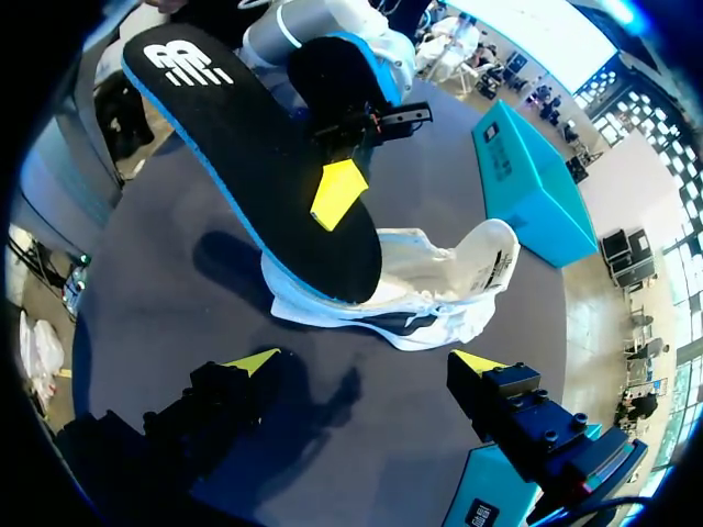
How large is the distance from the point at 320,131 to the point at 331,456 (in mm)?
333

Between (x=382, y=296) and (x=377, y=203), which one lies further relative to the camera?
(x=377, y=203)

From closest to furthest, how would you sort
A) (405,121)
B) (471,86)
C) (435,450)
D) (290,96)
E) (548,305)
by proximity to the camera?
(405,121) → (435,450) → (290,96) → (548,305) → (471,86)

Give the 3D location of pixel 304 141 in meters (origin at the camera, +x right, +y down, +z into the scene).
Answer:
(-0.037, -0.077, 0.119)

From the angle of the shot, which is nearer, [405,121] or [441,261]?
[405,121]

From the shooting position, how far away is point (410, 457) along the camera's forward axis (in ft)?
0.737

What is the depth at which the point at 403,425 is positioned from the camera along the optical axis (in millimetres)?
239

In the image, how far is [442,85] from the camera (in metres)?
2.532

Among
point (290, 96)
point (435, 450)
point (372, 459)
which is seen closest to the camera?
point (372, 459)

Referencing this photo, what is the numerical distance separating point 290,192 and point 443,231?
296 mm

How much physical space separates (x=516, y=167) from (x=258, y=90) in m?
0.440

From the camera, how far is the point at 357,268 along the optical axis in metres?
0.172

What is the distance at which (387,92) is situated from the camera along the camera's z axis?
15.2 centimetres

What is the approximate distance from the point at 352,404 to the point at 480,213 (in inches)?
15.66

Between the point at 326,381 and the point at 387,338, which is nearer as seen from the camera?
the point at 326,381

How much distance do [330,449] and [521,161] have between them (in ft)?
1.783

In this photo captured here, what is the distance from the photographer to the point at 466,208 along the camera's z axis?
1.301 ft

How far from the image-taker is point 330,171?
13.1cm

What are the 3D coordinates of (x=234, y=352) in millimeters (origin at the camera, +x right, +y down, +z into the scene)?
(-144, 90, 210)

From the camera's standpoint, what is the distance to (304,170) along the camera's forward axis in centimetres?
12.0

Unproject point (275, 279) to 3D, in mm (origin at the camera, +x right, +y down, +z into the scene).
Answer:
(-73, 8, 174)

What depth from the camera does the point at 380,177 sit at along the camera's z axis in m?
0.352

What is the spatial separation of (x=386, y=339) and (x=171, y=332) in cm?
26.1
